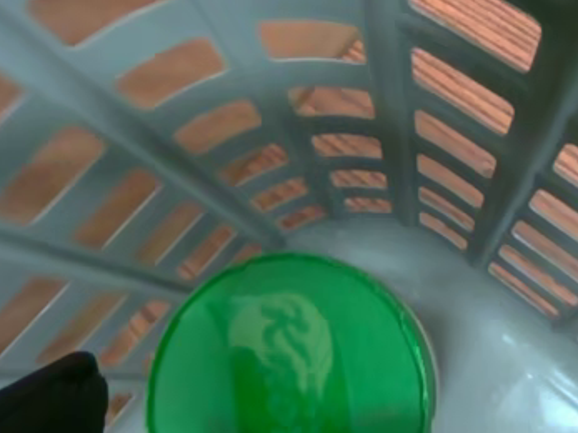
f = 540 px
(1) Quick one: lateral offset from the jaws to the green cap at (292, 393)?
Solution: left 1.7 cm
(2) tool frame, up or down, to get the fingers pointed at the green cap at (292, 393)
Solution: down
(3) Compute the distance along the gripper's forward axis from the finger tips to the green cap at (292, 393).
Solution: 2.2 cm
